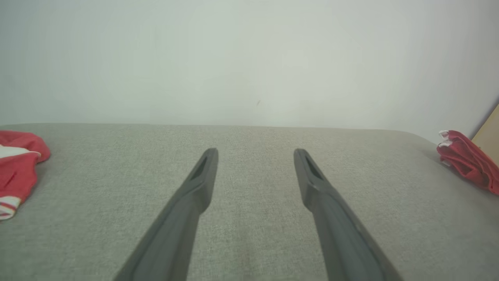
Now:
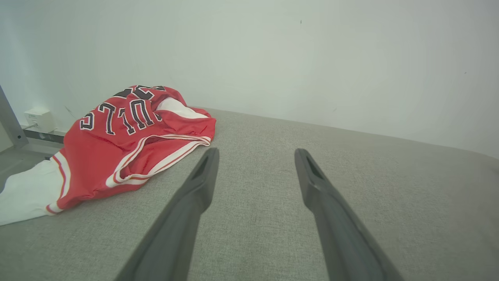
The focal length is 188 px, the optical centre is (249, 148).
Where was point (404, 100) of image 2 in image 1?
[325, 90]
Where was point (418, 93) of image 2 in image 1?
[338, 81]
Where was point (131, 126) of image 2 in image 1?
out of view
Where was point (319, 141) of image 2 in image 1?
[231, 158]
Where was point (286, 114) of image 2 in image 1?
[200, 114]
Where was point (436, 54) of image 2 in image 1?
[352, 38]
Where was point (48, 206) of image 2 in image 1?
out of view
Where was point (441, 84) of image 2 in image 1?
[358, 71]
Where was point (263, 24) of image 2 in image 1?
out of view
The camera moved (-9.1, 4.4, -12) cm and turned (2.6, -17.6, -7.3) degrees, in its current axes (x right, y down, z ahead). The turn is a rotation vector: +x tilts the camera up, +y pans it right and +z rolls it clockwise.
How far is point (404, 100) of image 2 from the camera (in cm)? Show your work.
Same point in image 1: (325, 90)
Lens distortion: small
Without the rotation = (325, 90) rotated by (-2.6, 17.6, 7.3) degrees = (411, 104)
Shift in x = 411 - 404 = 7 px, too small to triangulate
Depth ≈ 62.3 cm
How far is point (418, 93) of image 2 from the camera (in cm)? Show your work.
Same point in image 1: (338, 81)
Lens distortion: too large to triangulate
Depth ≈ 60.8 cm
